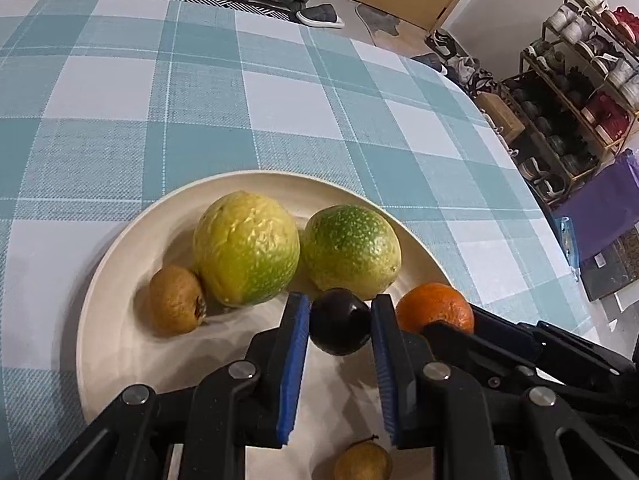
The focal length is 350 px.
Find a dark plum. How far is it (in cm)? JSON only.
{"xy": [341, 329], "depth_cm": 12.2}
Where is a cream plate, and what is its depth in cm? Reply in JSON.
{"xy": [122, 255], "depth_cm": 12.4}
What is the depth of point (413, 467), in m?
0.14
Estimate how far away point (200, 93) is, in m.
0.23
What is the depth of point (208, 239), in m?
0.13
